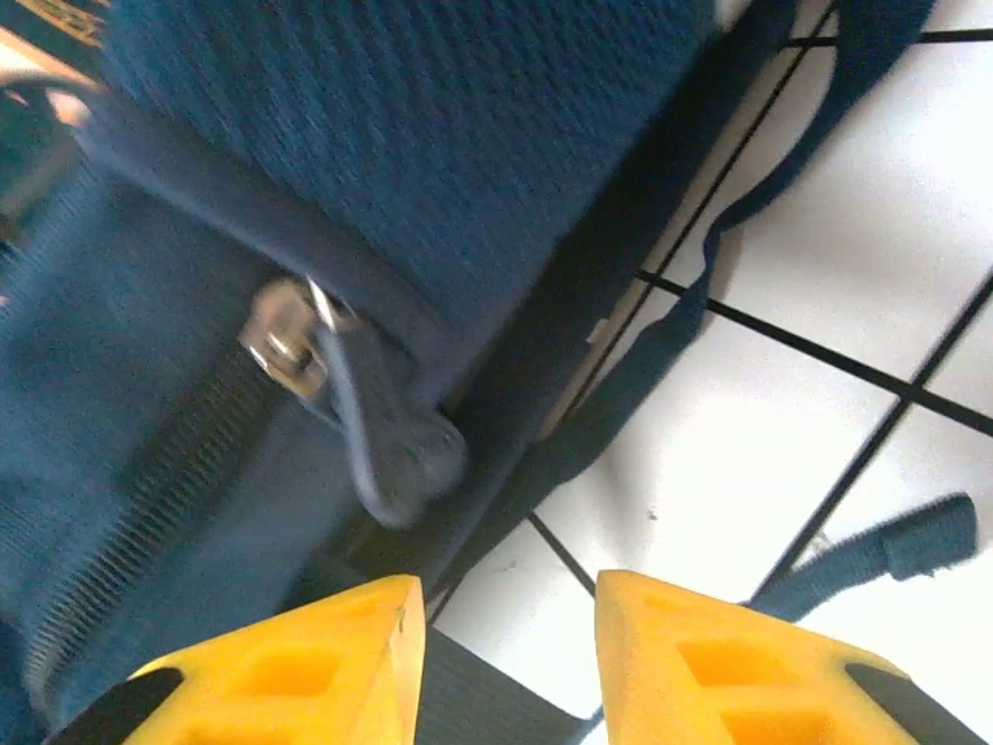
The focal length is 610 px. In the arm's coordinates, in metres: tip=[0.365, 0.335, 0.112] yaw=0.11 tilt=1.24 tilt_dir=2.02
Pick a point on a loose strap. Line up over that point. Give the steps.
Loose strap: pixel (916, 536)
Where the gripper would land: (791, 683)
Gap right in the picture ≈ 0.038 m
Gap up in the picture ≈ 0.026 m
Picture right, in the arm's axes = (cos(yaw), sin(yaw)) = (cos(0.11), sin(0.11)) = (0.994, 0.110)
Picture up, in the arm's axes = (-sin(yaw), cos(yaw)) = (-0.110, 0.994)
Move = gap right × picture right + gap up × picture up = 0.038 × (0.994, 0.110) + 0.026 × (-0.110, 0.994) = (0.035, 0.030) m
Goal = tip + move = (0.365, 0.335) + (0.035, 0.030) = (0.400, 0.365) m
Length of the move = √(0.035² + 0.030²) = 0.046 m
Already lined up (within 0.02 m)? 0.046 ≥ 0.02, so no
